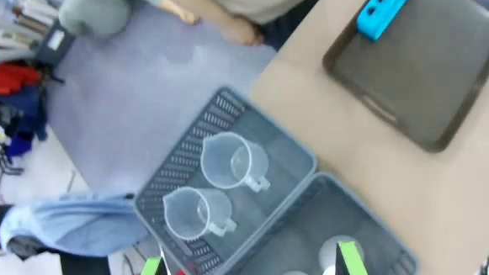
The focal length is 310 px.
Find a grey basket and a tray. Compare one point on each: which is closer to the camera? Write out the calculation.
Grey basket: at (226, 113), depth ~ 58.6 cm
Tray: at (419, 76), depth ~ 47.8 cm
Depths: 47.8 < 58.6
Closer: tray
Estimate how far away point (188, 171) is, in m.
0.65
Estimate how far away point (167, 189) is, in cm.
64.2
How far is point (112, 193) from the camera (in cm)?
163.1
